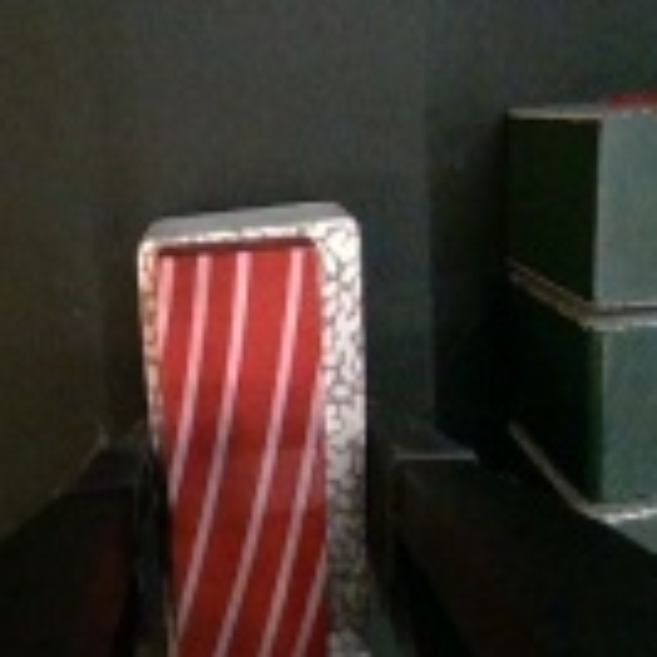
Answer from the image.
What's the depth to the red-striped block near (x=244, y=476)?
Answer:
120 millimeters
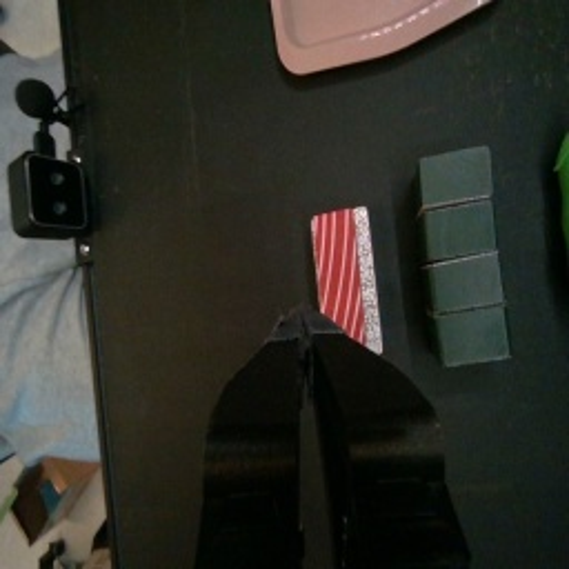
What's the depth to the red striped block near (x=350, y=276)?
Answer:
216 millimeters
